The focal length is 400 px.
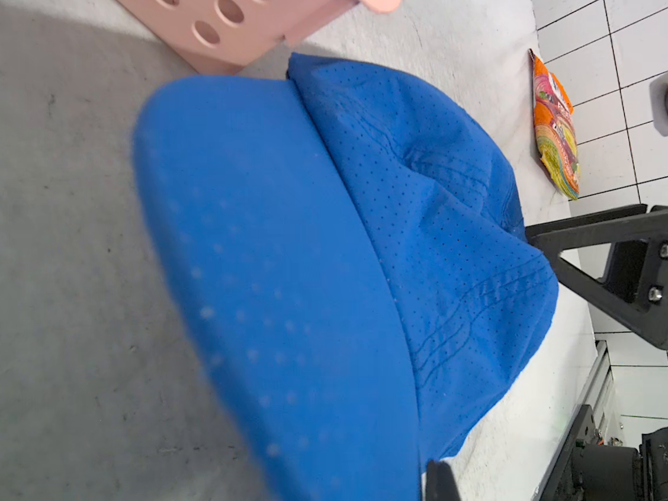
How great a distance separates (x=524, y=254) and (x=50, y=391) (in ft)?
0.490

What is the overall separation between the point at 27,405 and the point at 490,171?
17.6 centimetres

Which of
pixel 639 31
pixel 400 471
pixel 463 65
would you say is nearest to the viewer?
pixel 400 471

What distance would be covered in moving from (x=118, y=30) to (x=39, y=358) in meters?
0.099

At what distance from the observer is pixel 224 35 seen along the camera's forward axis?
139 mm

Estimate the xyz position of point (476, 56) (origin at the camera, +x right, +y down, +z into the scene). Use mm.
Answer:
(141, -177, 374)

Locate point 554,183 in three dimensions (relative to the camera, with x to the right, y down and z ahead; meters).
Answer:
(0.291, -0.083, 0.486)

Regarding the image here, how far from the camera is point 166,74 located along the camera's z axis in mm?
155

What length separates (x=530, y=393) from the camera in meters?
0.359

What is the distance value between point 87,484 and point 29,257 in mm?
61

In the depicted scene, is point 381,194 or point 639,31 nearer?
point 381,194

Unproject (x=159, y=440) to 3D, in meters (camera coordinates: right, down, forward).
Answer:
(-0.054, 0.057, 0.137)

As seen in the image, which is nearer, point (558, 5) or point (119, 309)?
point (119, 309)

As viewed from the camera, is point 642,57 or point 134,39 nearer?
point 134,39

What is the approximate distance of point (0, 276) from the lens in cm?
11.8

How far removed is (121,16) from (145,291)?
0.086 meters

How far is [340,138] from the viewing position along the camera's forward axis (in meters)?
0.121

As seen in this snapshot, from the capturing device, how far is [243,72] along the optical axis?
0.179 m

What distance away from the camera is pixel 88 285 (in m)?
0.130

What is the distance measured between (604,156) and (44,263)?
685mm

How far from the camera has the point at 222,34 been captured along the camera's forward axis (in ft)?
0.458

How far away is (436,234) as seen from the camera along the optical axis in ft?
0.436

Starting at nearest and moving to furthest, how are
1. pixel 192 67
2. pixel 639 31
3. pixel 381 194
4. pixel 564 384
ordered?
pixel 381 194
pixel 192 67
pixel 564 384
pixel 639 31
